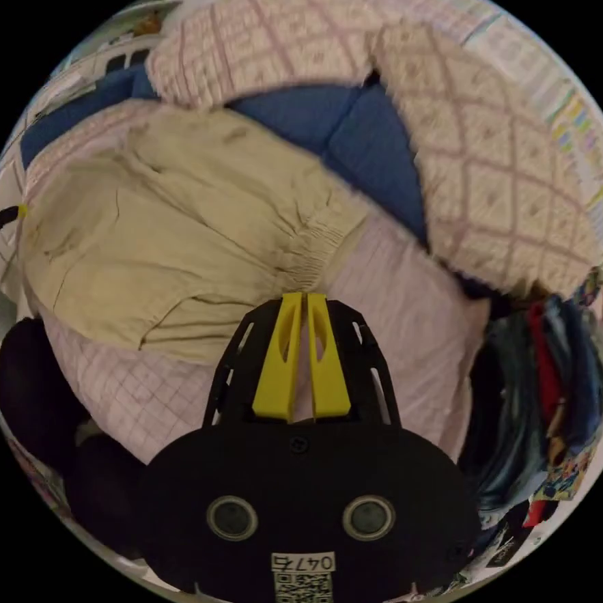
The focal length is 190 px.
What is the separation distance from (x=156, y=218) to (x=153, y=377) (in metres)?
0.23

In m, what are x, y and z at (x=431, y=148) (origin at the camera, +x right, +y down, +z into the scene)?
(0.278, -0.334, 0.271)

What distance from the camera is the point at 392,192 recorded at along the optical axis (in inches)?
15.09

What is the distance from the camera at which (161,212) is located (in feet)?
0.78

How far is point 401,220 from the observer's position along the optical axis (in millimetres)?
429

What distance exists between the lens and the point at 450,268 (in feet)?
1.41

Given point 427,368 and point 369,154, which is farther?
point 369,154

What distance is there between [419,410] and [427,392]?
0.130ft

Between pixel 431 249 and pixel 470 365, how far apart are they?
1.020ft

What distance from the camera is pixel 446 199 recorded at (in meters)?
0.32

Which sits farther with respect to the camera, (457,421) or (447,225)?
(447,225)

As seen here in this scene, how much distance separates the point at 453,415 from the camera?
0.28 metres

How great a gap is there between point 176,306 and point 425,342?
0.42 m

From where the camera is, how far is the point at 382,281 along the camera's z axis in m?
0.34

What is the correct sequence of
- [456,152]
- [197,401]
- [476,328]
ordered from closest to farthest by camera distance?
[197,401]
[456,152]
[476,328]

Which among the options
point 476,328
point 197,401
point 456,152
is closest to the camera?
point 197,401

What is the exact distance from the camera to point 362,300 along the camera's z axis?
0.995ft

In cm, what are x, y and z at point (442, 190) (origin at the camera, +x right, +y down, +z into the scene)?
(31.3, -24.8, 31.1)

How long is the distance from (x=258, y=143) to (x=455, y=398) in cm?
76.0

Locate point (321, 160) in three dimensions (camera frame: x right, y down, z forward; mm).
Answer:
(52, -403, 458)

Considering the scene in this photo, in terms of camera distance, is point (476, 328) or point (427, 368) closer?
point (427, 368)

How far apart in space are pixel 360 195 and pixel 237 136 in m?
0.36

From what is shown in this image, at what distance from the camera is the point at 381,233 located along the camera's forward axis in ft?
1.32
